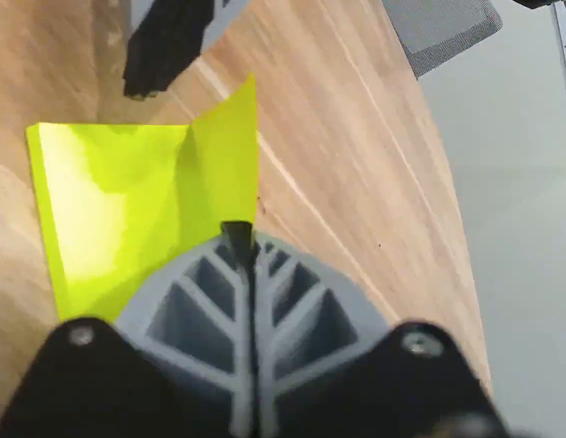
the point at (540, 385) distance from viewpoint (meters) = 2.35
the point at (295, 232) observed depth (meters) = 0.24
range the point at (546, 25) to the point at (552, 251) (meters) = 1.19
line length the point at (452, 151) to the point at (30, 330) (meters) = 2.84
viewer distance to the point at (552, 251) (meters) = 2.61
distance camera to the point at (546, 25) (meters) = 2.05
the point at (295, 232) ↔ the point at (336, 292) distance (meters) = 0.15
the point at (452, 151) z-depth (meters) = 2.73
